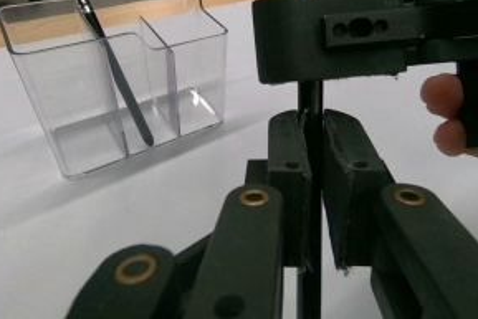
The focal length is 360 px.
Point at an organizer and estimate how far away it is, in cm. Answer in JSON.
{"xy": [76, 113], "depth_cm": 21.9}
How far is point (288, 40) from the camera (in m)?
0.095
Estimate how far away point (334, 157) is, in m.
0.082
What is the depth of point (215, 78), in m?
0.272
